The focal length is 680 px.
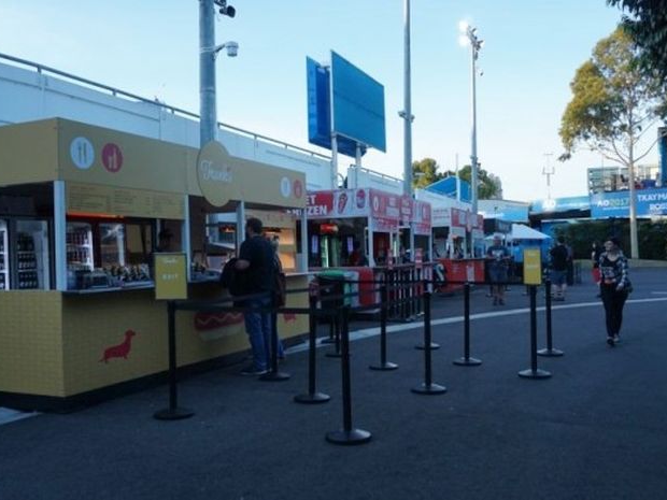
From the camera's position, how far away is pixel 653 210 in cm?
4740

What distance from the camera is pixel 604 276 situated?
11.2 meters

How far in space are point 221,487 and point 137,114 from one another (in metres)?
11.5

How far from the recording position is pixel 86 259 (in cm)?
1146

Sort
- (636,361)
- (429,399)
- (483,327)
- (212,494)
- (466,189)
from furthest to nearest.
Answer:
(466,189) > (483,327) > (636,361) > (429,399) > (212,494)

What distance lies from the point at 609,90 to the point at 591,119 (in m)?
2.00

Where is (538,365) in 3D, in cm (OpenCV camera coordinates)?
(282, 158, 936)

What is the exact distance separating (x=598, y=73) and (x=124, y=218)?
37.2 m

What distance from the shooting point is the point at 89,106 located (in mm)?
13376

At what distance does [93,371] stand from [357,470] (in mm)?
3598

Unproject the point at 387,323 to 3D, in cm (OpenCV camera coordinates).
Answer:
(117, 158, 1465)

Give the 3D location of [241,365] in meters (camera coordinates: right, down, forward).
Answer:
(-1.33, 1.66, 9.76)

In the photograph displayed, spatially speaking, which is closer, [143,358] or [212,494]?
[212,494]

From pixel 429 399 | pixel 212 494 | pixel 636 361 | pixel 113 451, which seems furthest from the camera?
pixel 636 361

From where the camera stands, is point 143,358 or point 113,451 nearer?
point 113,451

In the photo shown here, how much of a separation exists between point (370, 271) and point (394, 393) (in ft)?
25.3

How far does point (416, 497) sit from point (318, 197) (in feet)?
40.9

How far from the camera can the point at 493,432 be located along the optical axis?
6078 mm

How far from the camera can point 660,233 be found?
4499cm

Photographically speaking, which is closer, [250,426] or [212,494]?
[212,494]

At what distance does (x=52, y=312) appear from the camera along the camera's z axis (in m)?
7.02

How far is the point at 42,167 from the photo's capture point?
6996 millimetres

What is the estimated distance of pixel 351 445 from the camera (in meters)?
5.76
